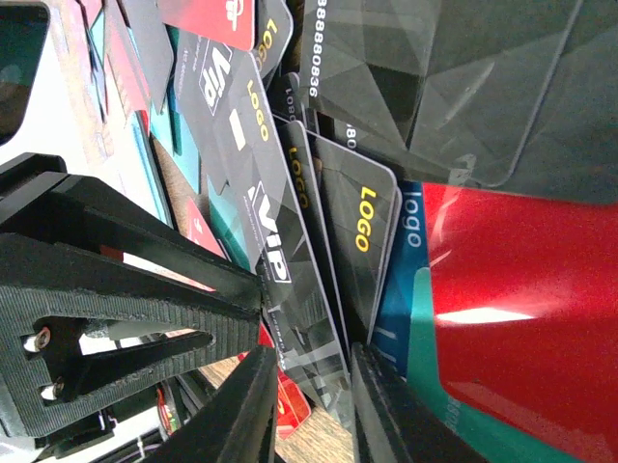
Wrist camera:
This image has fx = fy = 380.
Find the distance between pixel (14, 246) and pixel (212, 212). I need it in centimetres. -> My estimate is 8.3 cm.
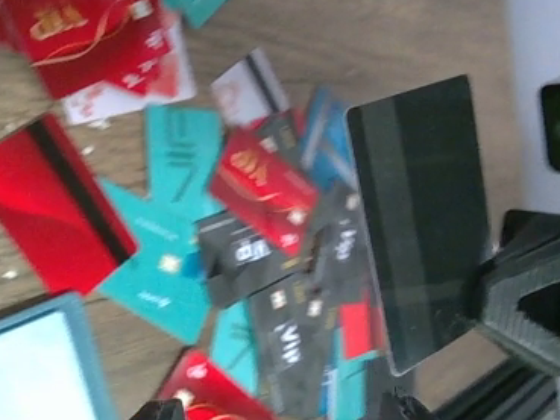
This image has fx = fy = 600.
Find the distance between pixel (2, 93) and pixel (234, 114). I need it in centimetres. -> My estimate is 14.8 cm.
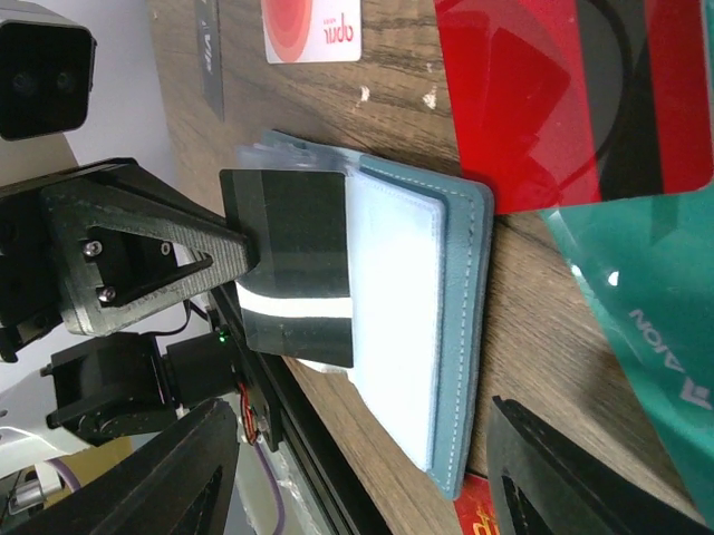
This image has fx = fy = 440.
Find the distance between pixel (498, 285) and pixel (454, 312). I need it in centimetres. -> My estimate is 1.4 cm.
